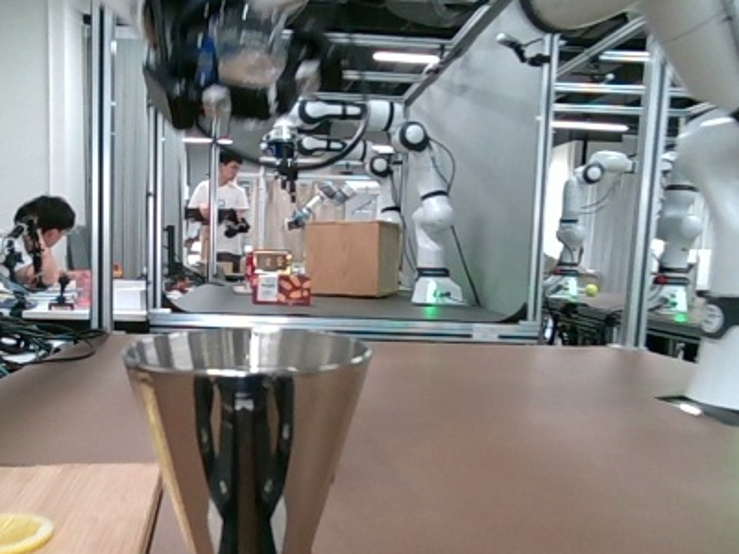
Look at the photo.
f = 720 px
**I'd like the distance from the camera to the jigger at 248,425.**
114 millimeters

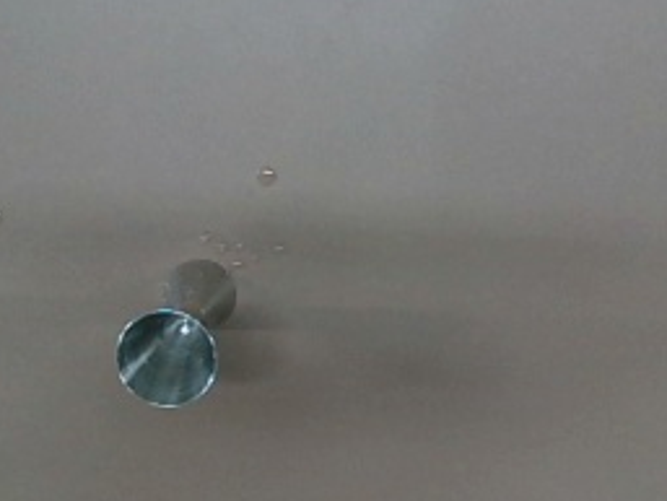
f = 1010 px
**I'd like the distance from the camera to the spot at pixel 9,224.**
576 millimeters

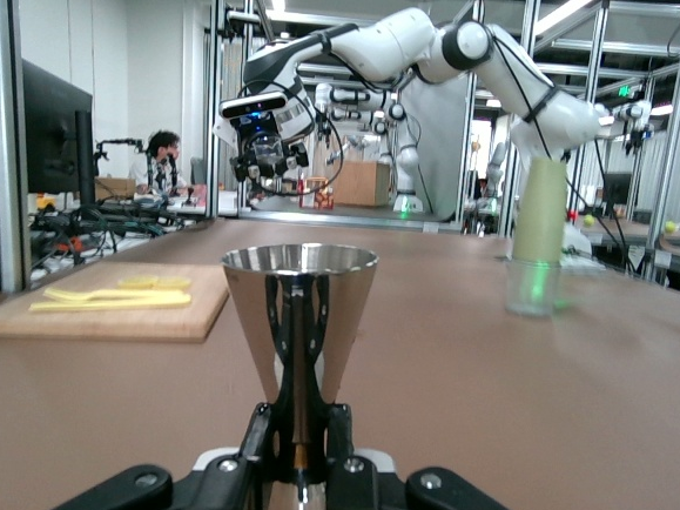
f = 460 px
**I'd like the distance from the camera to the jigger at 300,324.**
119 millimeters

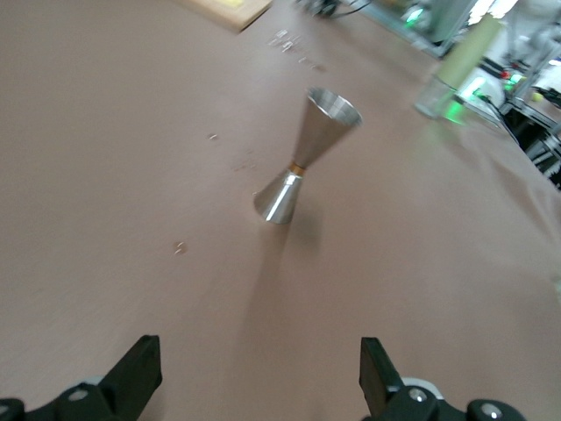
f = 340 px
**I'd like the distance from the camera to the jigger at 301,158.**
285 millimeters

